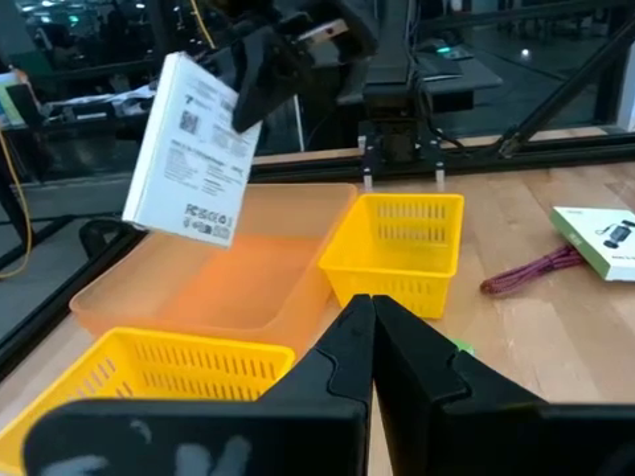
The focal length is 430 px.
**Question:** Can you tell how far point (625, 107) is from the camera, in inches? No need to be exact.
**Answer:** 98 inches.

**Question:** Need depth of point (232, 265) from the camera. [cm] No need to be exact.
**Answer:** 49 centimeters.

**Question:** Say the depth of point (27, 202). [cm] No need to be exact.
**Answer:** 339 centimeters.

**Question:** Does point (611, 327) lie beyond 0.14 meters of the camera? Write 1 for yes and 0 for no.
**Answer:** 1

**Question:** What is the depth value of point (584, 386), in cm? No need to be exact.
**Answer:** 28 centimeters.

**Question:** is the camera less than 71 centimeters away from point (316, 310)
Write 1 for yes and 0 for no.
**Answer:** 1

